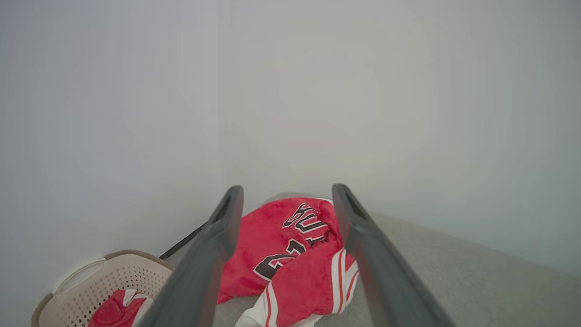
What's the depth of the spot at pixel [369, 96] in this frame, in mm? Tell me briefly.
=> The camera sees the spot at pixel [369, 96] at a depth of 519 mm.
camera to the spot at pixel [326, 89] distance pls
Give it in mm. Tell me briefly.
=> In this image, the depth of the spot at pixel [326, 89] is roughly 540 mm.
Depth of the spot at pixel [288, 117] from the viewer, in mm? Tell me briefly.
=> From the viewpoint of this photo, the spot at pixel [288, 117] is 593 mm away.
